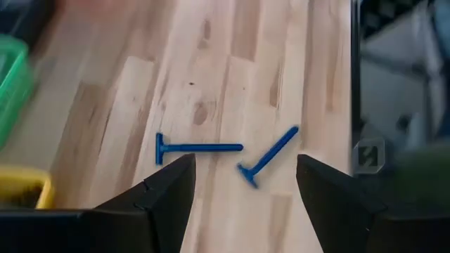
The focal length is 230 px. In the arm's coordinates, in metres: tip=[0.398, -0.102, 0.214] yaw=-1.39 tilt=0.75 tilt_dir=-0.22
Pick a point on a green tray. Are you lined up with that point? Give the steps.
Green tray: pixel (16, 76)
Going straight down, the gripper lands at: (182, 191)
Offset right in the picture ~ -0.173 m
Offset up in the picture ~ 0.102 m
Picture right, in the arm's axes = (cos(yaw), sin(yaw)) = (cos(-1.39), sin(-1.39)) = (0.180, -0.984)
Picture up, in the arm's axes = (-sin(yaw), cos(yaw)) = (0.984, 0.180)
Move = offset right * picture right + offset up * picture up = -0.173 * (0.180, -0.984) + 0.102 * (0.984, 0.180) = (0.069, 0.189) m
Goal = tip + move = (0.398, -0.102) + (0.069, 0.189) = (0.467, 0.087) m
Distance to move = sqrt(0.069**2 + 0.189**2) = 0.201 m
Lined up (within 0.02 m)? 0.201 >= 0.02, so no
